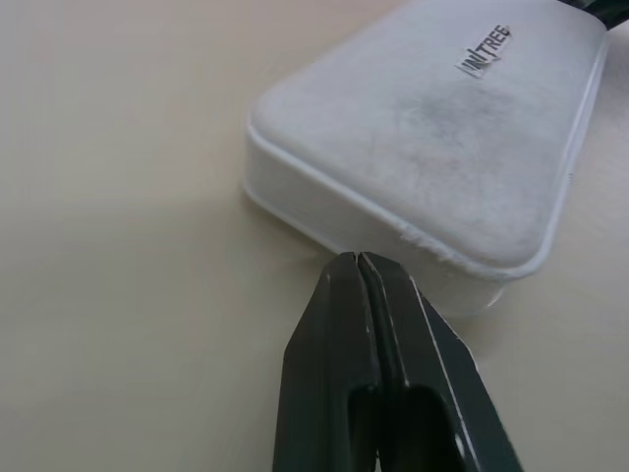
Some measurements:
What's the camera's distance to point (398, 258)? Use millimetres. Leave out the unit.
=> 95
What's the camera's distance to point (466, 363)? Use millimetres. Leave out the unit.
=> 61
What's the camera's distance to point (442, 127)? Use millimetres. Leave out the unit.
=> 109
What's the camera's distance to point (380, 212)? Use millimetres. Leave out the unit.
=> 90
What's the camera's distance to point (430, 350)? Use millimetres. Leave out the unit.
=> 61
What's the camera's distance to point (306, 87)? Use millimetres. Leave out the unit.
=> 110
